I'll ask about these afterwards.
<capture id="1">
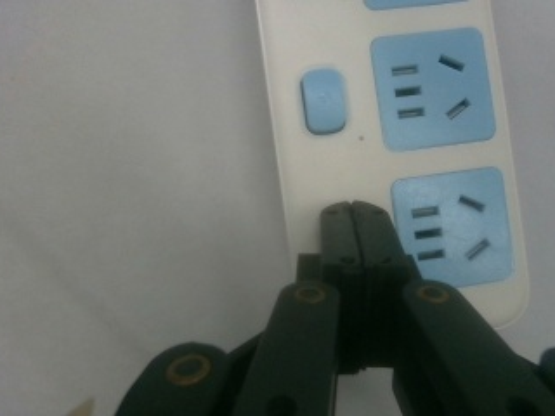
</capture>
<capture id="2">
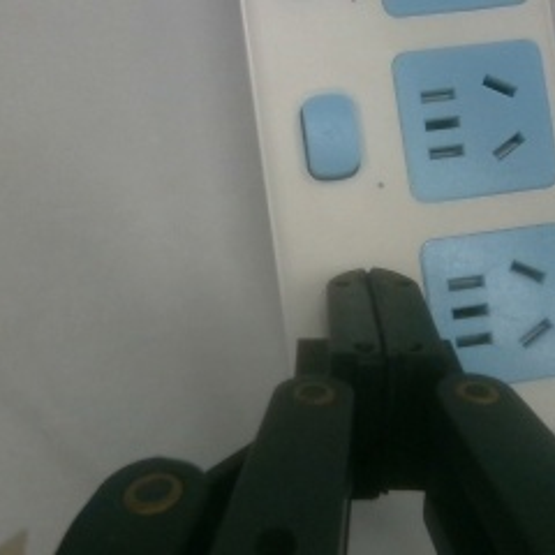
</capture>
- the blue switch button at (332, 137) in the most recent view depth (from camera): 10.8 cm.
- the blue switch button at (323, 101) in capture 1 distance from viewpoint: 10.7 cm.
